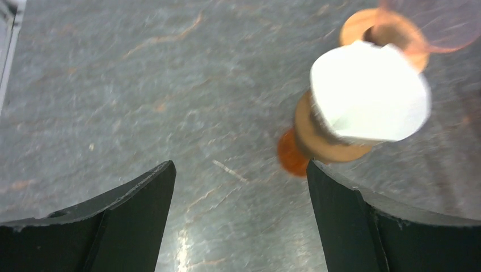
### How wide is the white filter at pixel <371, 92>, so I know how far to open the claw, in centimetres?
around 10.8 cm

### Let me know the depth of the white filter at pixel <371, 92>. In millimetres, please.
around 215 mm

